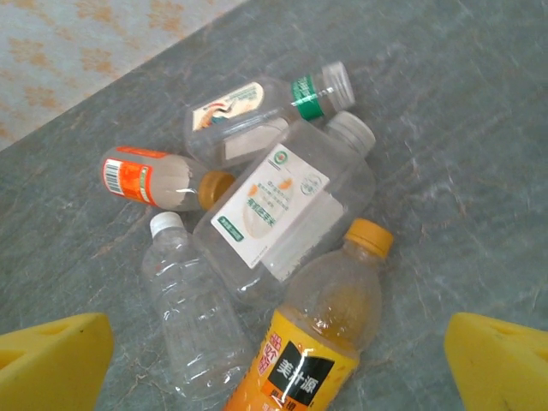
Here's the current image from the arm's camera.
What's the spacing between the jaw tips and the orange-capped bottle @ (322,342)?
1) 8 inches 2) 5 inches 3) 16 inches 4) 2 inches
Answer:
2
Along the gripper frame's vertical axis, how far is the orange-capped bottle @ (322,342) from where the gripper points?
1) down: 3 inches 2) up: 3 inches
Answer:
1
